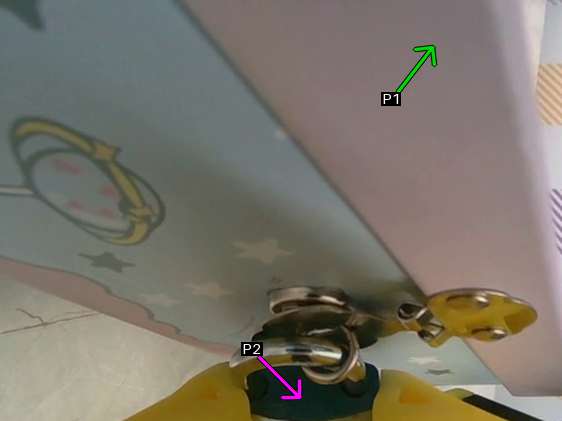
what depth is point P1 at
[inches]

1.6

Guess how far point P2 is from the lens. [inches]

3.4

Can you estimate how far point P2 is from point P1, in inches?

2.5

